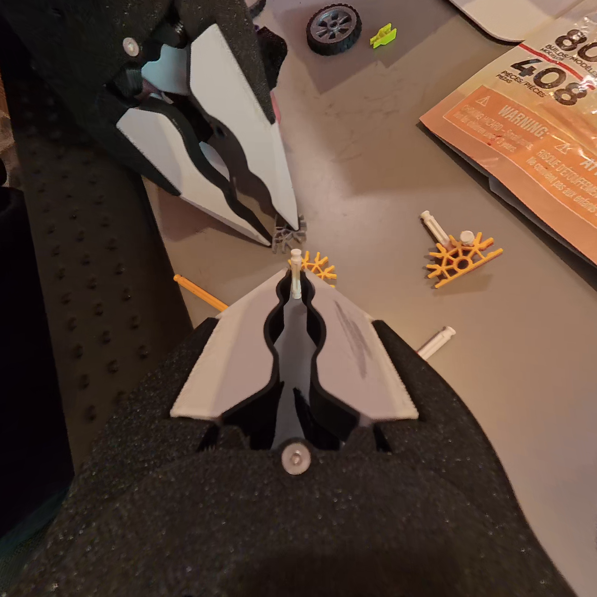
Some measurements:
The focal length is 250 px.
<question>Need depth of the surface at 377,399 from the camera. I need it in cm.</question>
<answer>About 6.8 centimeters from the camera.</answer>
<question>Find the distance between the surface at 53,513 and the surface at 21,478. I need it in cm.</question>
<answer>Roughly 10.4 centimeters in a straight line.</answer>
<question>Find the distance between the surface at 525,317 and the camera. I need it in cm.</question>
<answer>It's roughly 14.7 centimeters from the lens.</answer>
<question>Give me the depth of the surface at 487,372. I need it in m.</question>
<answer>The surface at 487,372 sits about 0.145 meters away.</answer>
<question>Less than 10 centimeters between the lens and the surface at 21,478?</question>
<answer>No</answer>
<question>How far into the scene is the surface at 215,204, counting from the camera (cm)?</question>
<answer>Maybe 15.2 centimeters.</answer>
